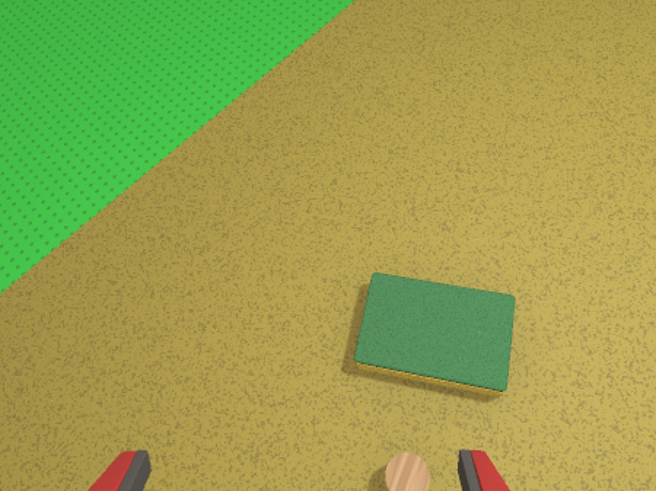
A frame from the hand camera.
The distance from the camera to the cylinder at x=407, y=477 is 13.4in.
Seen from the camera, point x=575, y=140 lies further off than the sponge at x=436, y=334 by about 3.1in.
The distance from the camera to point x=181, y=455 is 15.6in.
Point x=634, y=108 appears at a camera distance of 18.2in.
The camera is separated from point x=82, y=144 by 59.9in.
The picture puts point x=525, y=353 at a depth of 15.3in.
